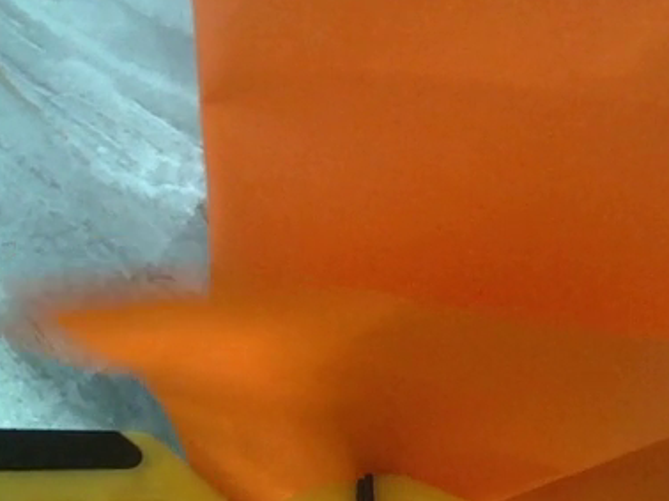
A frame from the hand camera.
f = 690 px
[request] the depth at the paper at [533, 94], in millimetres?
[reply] Close to 73 millimetres.
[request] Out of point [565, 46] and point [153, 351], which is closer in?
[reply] point [565, 46]
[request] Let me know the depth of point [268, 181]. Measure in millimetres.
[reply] Its depth is about 97 millimetres.
